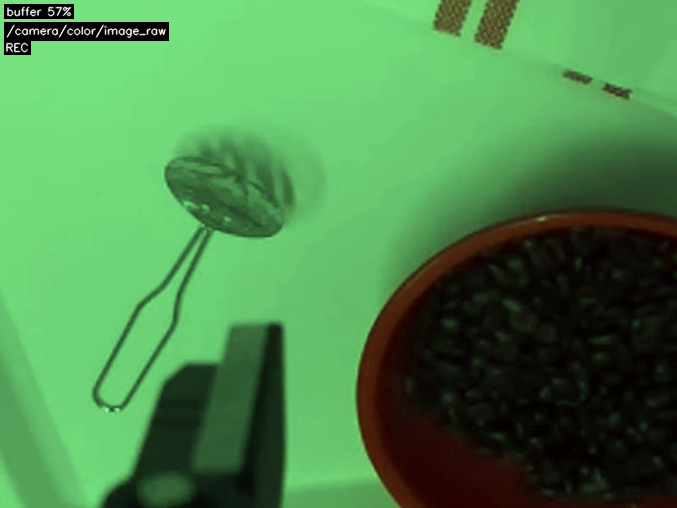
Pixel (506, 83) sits 43.1 centimeters from the camera.
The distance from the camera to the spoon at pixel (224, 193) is 46.2 centimeters.
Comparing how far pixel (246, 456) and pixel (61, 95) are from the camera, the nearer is pixel (246, 456).
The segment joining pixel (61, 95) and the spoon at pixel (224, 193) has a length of 7.0 centimeters.
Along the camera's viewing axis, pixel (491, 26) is 41.1 centimeters out.
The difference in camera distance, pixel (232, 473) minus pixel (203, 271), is -37.0 centimeters.
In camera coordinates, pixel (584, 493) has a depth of 48.2 centimeters.
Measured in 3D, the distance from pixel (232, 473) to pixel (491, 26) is 31.1 centimeters.
